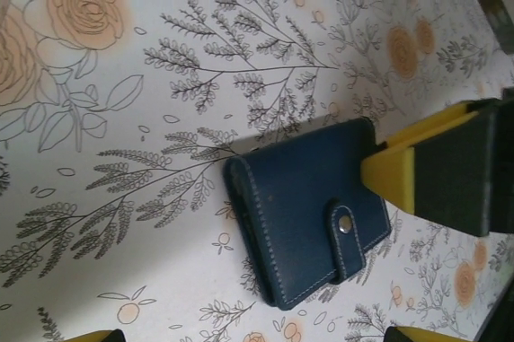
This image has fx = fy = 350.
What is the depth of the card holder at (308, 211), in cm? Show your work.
True span ~ 7.9 cm
Edge pixels: (293, 138), (340, 281)
Apparent span = sqrt((340 - 293)**2 + (281 - 138)**2) = 151 px
Depth = focal length * true span / apparent span = 350 * 7.9 / 151 = 18.3 cm
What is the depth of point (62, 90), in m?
0.12
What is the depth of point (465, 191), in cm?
16.1
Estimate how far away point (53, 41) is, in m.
0.12
